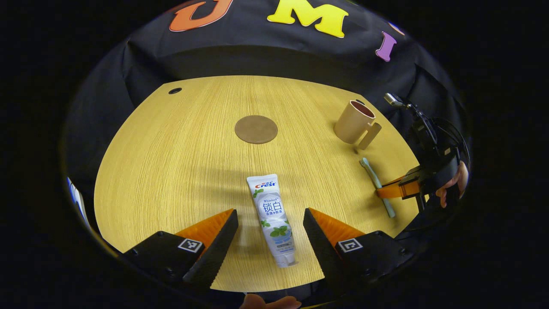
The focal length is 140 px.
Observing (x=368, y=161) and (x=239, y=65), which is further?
(x=239, y=65)

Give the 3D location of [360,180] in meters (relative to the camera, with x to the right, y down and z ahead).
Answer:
(0.184, 0.053, 0.243)

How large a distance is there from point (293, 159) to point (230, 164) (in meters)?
0.110

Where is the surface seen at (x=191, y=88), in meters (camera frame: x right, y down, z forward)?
(-0.278, -0.270, 0.353)

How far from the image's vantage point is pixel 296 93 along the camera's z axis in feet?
1.371

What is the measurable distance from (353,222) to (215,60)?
0.670 meters

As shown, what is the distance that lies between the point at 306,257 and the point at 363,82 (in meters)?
0.858

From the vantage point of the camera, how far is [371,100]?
0.646m

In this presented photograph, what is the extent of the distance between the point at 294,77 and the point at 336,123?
1.100 ft

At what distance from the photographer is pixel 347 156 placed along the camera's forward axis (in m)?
0.277

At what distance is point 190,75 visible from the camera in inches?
15.16

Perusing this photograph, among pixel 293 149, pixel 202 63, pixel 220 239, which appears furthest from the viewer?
pixel 202 63

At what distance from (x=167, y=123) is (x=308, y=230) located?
0.360 m

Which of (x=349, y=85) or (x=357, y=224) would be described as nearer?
(x=357, y=224)

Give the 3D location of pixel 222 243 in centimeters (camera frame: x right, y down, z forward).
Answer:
(-4.2, 8.1, 8.8)

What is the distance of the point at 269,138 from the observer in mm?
264

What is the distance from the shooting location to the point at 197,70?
37.3 centimetres

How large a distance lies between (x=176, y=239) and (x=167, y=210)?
0.127 metres

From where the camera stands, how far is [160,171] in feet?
0.593

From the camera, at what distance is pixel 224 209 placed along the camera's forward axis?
17.2 centimetres

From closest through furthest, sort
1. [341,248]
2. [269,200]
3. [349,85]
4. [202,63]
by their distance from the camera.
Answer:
[341,248], [269,200], [202,63], [349,85]

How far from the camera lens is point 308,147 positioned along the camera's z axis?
0.269 meters

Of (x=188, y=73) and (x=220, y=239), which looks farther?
(x=188, y=73)
